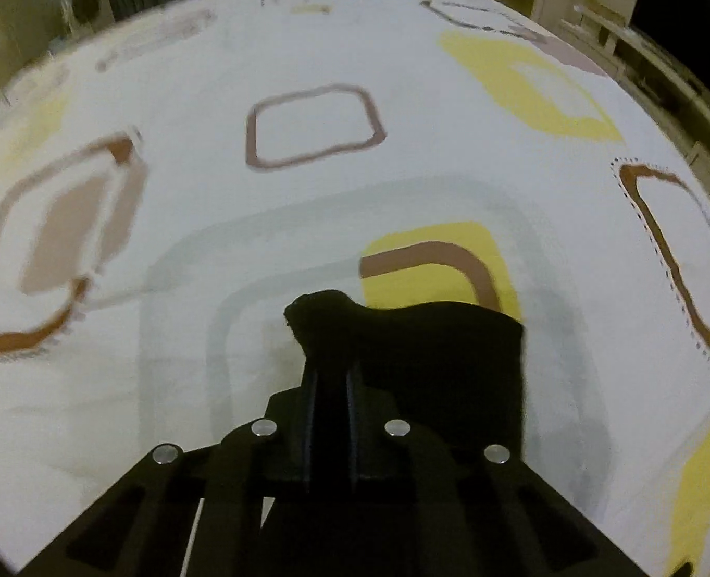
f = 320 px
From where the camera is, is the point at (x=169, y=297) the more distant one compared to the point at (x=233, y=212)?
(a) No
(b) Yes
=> a
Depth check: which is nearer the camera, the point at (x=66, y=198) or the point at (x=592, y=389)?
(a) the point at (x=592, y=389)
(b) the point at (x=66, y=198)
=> a
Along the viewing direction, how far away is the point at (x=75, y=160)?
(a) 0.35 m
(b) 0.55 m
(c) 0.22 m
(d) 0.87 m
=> c
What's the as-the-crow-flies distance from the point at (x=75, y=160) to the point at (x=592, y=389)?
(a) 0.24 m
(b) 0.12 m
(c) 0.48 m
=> c
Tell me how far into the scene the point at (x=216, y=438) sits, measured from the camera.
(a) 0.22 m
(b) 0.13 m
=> b
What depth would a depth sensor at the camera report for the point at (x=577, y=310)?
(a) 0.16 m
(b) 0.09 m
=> a
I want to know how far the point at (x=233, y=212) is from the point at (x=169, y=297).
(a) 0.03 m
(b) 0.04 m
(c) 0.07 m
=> c
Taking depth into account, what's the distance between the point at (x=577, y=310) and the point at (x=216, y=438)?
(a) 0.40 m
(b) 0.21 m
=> b
